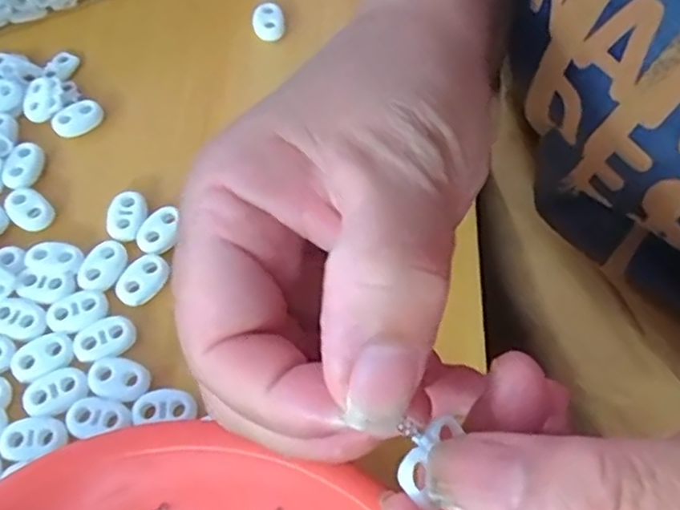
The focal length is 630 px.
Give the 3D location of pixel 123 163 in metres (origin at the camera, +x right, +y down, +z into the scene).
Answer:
(-0.096, -0.040, 0.278)

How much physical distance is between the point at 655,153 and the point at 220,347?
0.13 m

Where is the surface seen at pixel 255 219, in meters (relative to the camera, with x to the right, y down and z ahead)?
(-0.018, -0.007, 0.132)

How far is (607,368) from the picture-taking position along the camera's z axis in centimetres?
24.9

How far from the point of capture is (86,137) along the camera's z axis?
0.28 metres

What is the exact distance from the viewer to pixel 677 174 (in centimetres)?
17.7

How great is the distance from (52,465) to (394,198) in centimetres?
14.7

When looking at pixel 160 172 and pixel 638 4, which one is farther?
pixel 160 172

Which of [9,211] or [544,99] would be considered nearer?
[544,99]

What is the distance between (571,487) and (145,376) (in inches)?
6.48

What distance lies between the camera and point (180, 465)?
0.665 ft

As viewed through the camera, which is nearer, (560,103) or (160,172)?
(560,103)

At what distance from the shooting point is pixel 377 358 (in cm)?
11.5

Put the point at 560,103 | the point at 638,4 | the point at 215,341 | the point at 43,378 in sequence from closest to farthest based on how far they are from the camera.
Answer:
the point at 215,341 → the point at 638,4 → the point at 560,103 → the point at 43,378

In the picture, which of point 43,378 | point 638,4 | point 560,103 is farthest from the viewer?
point 43,378

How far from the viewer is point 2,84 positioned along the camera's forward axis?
0.943ft

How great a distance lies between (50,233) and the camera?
26.1 centimetres

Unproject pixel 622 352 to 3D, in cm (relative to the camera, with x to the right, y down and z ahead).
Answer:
(10.9, 3.8, 24.3)

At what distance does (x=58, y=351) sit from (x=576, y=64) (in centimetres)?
20.3

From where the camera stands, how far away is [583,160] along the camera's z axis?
7.74 inches

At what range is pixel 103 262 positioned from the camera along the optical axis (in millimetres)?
249

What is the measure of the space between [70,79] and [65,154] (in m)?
0.04

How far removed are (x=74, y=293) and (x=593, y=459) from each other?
0.20 metres
